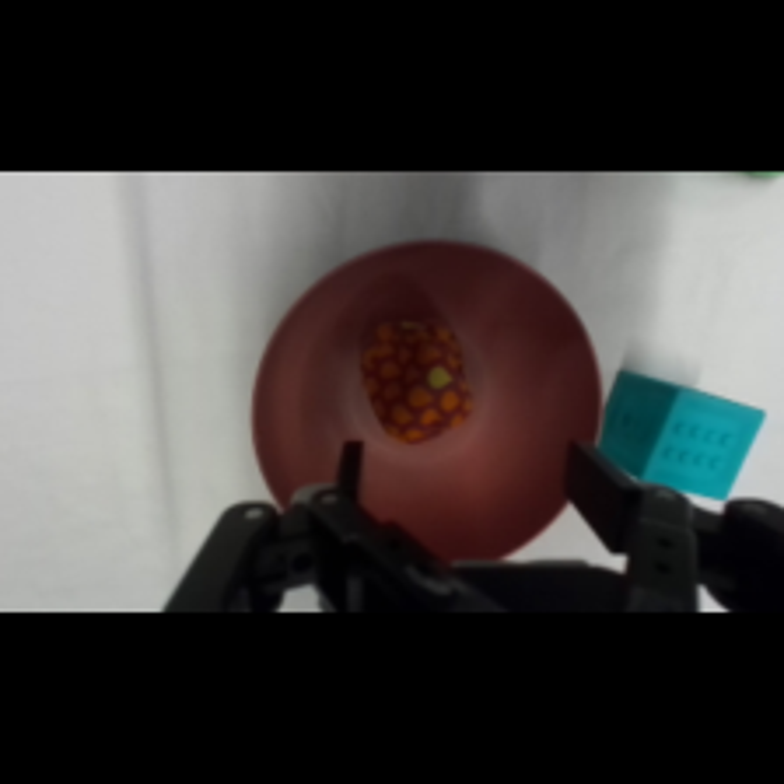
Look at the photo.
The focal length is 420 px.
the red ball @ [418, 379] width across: 0.06 m
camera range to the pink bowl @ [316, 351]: 0.24 m
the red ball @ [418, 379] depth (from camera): 0.24 m
